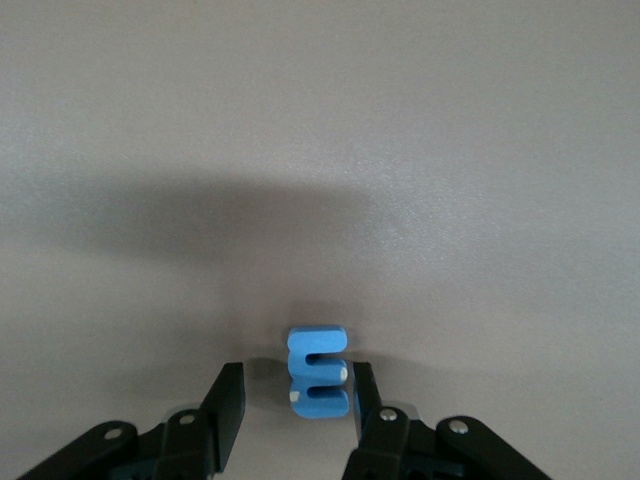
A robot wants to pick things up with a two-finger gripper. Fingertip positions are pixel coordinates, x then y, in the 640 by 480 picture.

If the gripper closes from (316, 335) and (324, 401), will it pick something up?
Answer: No

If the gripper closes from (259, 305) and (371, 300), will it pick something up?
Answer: No

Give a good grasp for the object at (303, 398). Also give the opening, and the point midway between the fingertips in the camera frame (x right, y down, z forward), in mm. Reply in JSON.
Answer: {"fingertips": [[261, 369], [372, 366]], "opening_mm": 46, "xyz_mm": [-2, 53, 161]}

